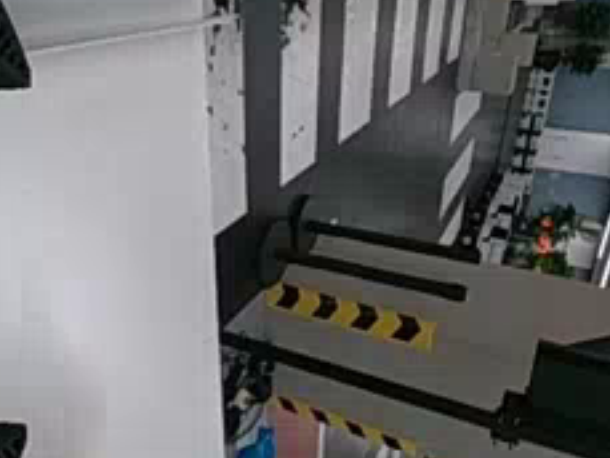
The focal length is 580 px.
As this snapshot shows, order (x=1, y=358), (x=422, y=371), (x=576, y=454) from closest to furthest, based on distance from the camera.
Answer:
(x=1, y=358) < (x=576, y=454) < (x=422, y=371)

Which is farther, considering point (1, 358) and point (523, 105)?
point (523, 105)

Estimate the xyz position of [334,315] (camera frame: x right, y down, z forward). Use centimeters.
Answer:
(12.6, 39.7, 264.7)

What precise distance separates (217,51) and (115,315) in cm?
162.0

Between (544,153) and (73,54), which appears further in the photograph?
(544,153)

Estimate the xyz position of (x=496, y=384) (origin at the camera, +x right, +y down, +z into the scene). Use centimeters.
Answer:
(81.0, 67.0, 253.1)

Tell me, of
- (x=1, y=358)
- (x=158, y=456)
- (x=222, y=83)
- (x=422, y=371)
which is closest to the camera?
(x=1, y=358)

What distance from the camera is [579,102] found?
14.39 metres

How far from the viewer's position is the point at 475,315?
2.71 meters

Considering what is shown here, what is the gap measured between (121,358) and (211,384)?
22.6 cm

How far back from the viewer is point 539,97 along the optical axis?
573.64 inches

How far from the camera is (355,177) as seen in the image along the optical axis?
3.78 metres

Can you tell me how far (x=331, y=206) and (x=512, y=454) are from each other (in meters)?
1.61

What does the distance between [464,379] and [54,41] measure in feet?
8.09

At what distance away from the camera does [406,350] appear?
266.2 centimetres

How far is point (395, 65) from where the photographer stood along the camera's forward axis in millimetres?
4088

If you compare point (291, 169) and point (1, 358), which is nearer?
point (1, 358)

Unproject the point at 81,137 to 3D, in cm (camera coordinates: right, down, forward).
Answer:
(-18.7, -7.7, 46.9)

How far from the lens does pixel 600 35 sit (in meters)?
13.58

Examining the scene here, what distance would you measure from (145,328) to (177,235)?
0.11 metres

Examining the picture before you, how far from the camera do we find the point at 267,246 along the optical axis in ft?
8.64

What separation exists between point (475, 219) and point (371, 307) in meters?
7.66

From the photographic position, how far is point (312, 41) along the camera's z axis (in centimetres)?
272.7
